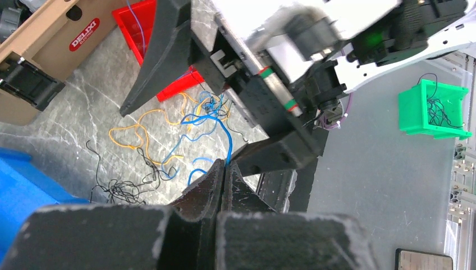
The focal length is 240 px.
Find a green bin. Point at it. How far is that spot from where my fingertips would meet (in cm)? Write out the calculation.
Where the fingertips would meet: at (227, 165), depth: about 14.9 cm
Green bin: at (415, 115), depth: about 58.2 cm
Forward = object depth - fingertip depth = 58.2 - 14.9 = 43.3 cm
Right of the fingertips: about 43.9 cm
Down from the fingertips: about -6.8 cm
Distance = sqrt(forward^2 + right^2 + down^2) = sqrt(43.3^2 + 43.9^2 + (-6.8)^2) = 62.0 cm
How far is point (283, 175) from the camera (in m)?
0.545
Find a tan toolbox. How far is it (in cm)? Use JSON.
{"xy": [40, 66], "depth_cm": 36.0}
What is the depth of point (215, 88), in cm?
21.7
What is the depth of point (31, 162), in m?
0.449
